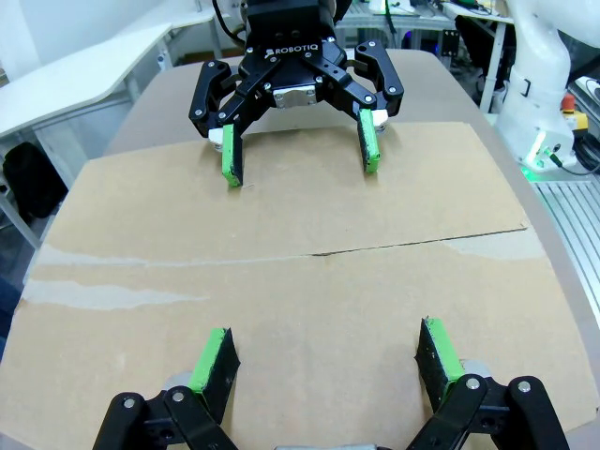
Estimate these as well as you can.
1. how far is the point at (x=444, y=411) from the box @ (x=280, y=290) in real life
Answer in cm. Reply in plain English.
The box @ (x=280, y=290) and the point at (x=444, y=411) are 10.5 centimetres apart.
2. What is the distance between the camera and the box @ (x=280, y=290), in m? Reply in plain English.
Looking through the camera, the box @ (x=280, y=290) is about 0.169 metres away.
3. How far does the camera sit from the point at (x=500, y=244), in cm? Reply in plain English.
From the lens, the point at (x=500, y=244) is about 17.9 centimetres away.
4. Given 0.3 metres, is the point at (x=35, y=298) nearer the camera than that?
yes
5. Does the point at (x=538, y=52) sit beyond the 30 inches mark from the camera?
no
